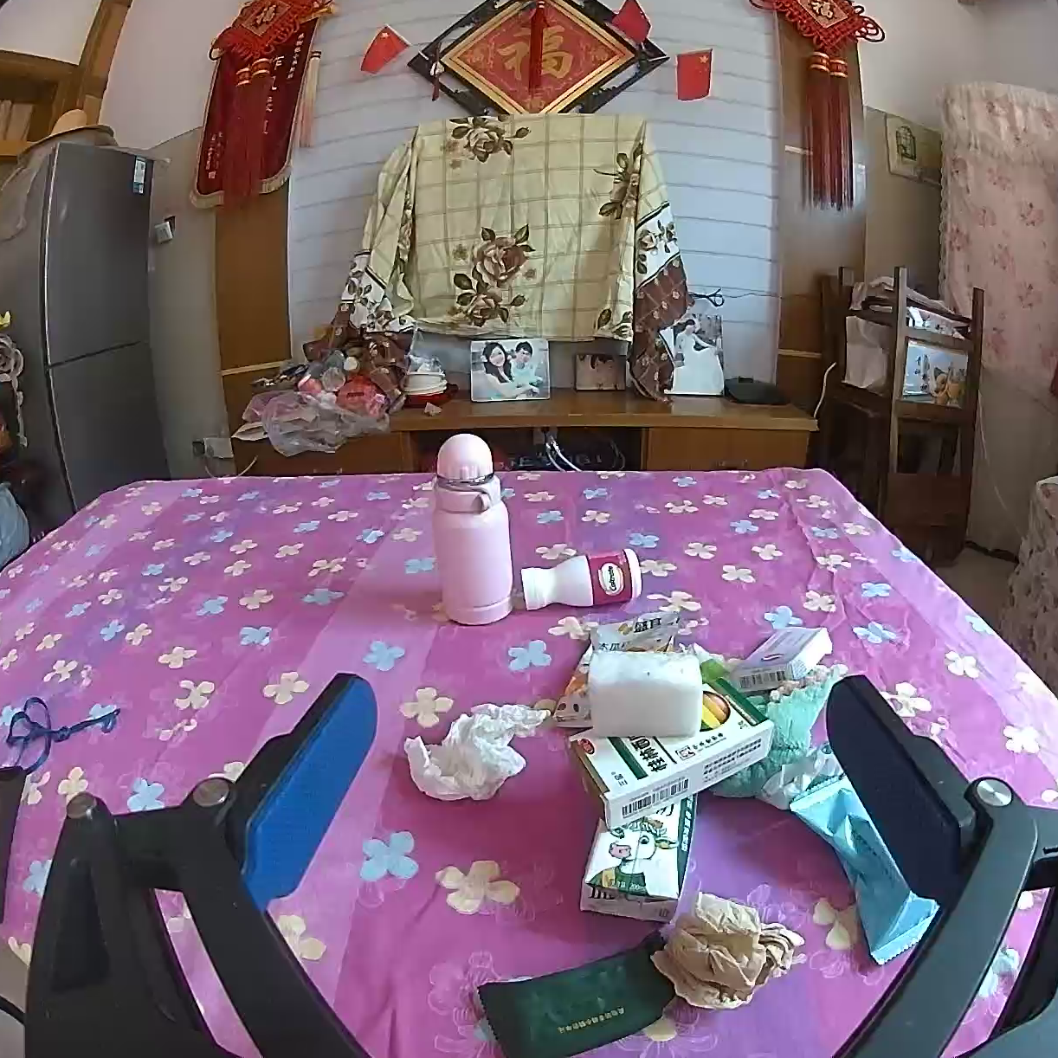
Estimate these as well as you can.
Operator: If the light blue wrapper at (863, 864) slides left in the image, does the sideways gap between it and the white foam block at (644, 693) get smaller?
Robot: yes
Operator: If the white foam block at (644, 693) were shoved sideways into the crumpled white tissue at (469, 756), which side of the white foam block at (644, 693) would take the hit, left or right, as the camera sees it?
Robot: left
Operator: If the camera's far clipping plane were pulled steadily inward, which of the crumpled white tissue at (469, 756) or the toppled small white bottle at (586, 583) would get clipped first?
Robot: the toppled small white bottle
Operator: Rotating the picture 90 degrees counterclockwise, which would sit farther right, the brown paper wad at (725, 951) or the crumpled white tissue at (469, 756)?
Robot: the brown paper wad
